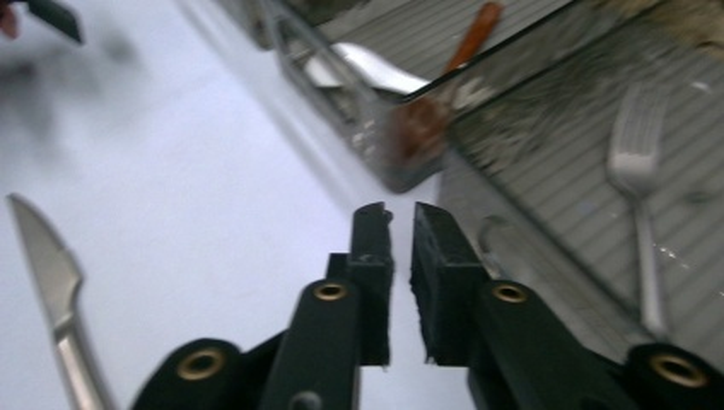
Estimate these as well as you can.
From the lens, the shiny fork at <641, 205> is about 7.9 inches away.
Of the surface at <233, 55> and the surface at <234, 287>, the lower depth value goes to the surface at <234, 287>.
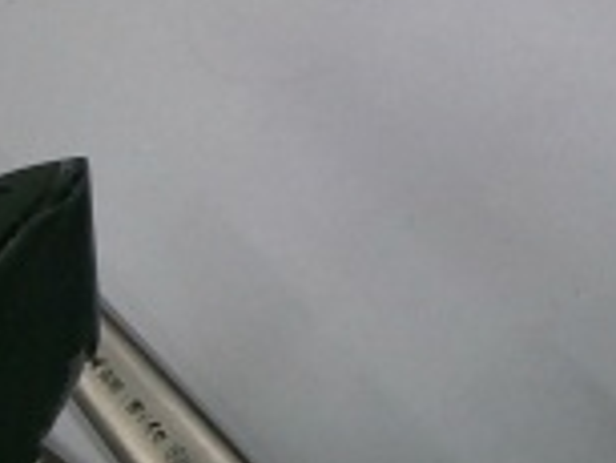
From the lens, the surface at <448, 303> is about 5.3 inches away.
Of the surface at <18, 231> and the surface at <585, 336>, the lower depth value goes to the surface at <18, 231>.
